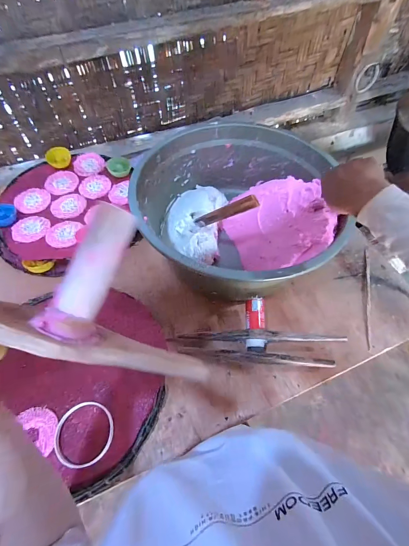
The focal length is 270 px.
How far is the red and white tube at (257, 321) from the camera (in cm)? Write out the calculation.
Endpoints: (256, 297), (256, 351)
Real size ≈ 10.1 cm
Size in pixels = 351 − 297 = 54 px
Distance = focal length × real size / size in pixels = 270 × 10.1 / 54 = 50.5 cm
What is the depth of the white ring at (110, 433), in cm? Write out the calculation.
Endpoints: (83, 402), (83, 469)
Real size ≈ 10.6 cm
Size in pixels = 469 − 402 = 67 px
Distance = focal length × real size / size in pixels = 270 × 10.6 / 67 = 42.7 cm
